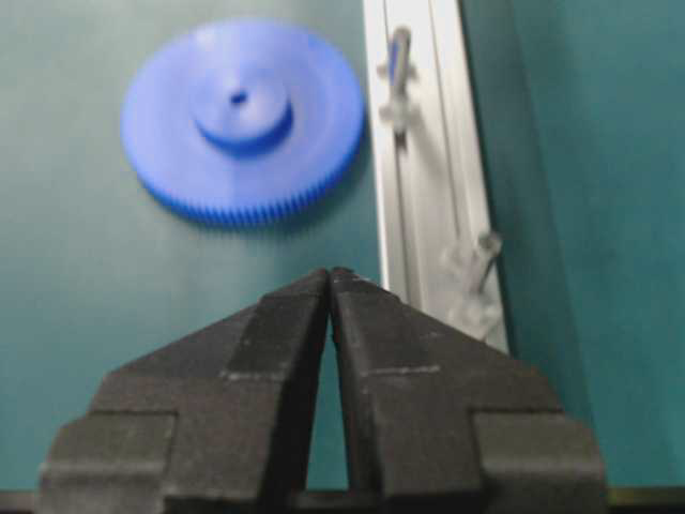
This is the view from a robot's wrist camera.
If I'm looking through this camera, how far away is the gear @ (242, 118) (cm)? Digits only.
42.1
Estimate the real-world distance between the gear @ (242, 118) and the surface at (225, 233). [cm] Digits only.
7.3
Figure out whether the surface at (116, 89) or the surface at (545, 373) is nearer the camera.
surface at (545, 373)
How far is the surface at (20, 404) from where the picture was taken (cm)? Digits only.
36.2
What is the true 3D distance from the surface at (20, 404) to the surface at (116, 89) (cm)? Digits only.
21.2
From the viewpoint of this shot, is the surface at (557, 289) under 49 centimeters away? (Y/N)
Y
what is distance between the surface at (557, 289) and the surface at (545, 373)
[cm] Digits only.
5.0
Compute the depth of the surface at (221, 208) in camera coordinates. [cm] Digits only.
40.7
